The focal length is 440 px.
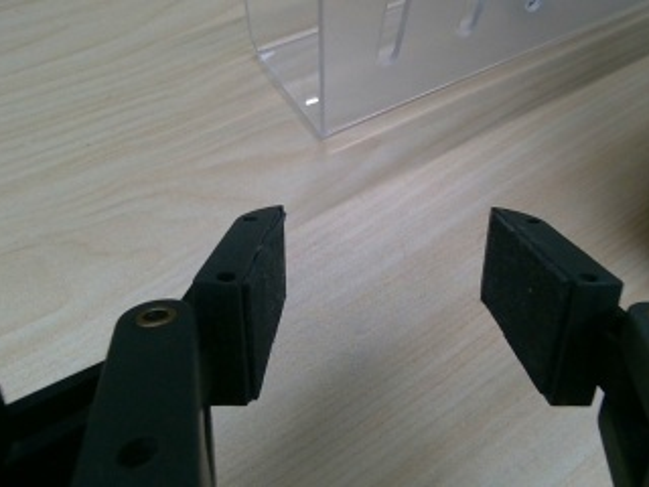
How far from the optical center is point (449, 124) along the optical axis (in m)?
0.191

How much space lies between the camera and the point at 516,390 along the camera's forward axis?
132 millimetres

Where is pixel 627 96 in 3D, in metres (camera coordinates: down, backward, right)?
(-0.071, -0.201, 0.147)

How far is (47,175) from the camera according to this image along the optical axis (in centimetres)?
17.7

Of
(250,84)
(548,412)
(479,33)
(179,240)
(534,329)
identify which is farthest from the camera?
(250,84)

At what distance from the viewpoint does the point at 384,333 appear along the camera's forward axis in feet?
0.467

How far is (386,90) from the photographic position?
181 millimetres

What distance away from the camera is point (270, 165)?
179 millimetres

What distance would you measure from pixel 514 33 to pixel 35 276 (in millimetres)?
217

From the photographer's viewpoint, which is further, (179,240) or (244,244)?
(179,240)

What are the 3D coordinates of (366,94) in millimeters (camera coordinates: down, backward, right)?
(-60, -176, 17)

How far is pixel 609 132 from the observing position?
0.189 m

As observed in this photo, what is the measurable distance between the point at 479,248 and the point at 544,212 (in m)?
0.033

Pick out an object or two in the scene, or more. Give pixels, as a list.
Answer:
- clear rack (404, 61)

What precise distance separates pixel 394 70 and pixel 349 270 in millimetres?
84

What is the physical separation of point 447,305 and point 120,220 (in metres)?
0.121

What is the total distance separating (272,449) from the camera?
125mm
